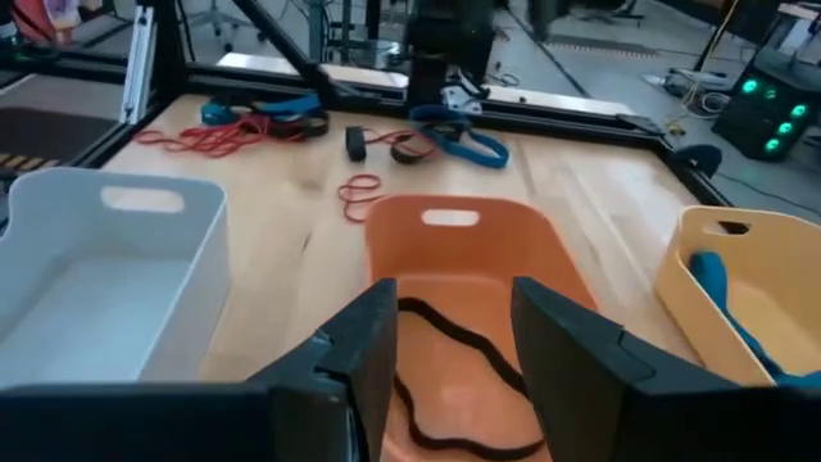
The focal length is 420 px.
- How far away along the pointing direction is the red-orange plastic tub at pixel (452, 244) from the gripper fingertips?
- 23.1 centimetres or so.
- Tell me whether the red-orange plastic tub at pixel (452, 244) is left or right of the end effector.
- Right, no doubt.
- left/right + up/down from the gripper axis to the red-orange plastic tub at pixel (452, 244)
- The gripper should go 2.5 centimetres right and 8.1 centimetres down.
